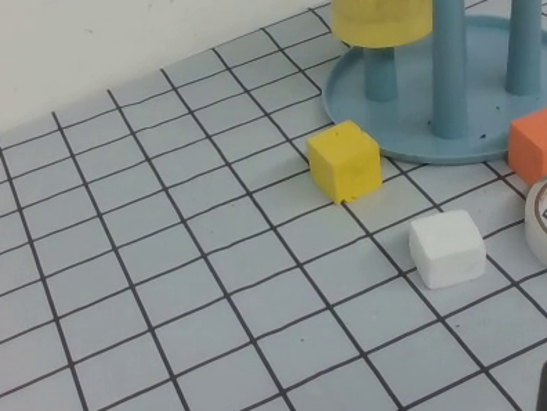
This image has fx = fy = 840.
(1) In three-dimensional space, how far apart are the surface at (133,0) and the surface at (515,271)?
Solution: ~377mm
(2) Now find how far the surface at (84,216) is from the surface at (375,193).
Solution: ~199mm
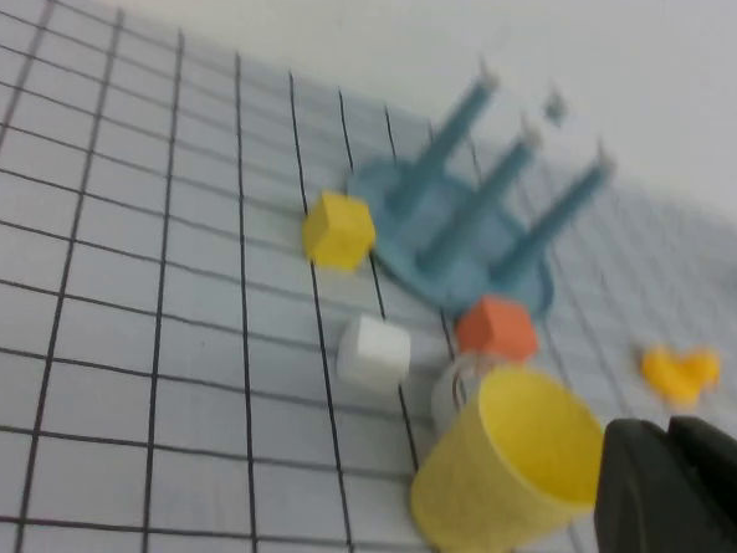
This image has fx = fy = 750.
(3) In three-dimensional space, how far apart are the surface at (528,81) and the surface at (687,150)?
Solution: ~241mm
(4) Now find how far the surface at (87,469) is from the surface at (697,77).
Solution: ~705mm
